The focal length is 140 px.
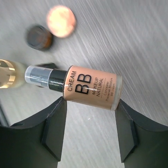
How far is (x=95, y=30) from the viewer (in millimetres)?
267

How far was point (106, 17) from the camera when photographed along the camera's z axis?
0.856ft

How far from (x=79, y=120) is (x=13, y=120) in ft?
0.51

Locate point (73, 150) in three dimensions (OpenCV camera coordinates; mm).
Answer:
(-21, 139, 286)

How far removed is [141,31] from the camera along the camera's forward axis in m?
0.24

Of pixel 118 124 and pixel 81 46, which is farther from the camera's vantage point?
pixel 81 46

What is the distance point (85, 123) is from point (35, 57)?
0.17 metres

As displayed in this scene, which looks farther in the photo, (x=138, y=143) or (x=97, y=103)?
(x=97, y=103)

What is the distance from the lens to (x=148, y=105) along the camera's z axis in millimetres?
246

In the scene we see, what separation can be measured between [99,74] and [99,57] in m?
0.14

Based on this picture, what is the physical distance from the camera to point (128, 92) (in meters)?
0.25

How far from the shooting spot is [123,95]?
25.7 centimetres

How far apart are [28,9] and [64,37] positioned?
106 millimetres

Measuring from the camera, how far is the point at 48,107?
11.2cm

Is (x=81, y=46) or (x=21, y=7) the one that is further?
(x=21, y=7)

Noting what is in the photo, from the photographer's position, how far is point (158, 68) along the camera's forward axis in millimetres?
240

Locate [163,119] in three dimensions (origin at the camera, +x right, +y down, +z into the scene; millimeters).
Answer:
(146, 66, 240)
